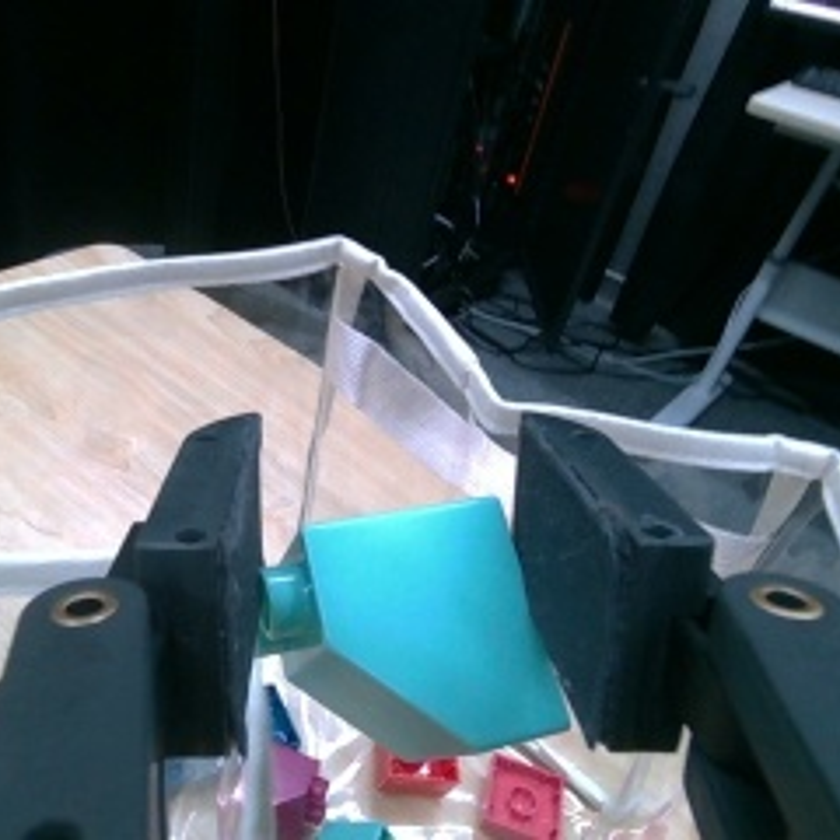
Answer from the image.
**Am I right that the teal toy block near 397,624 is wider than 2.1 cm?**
yep

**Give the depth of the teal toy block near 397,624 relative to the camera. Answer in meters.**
0.096 m

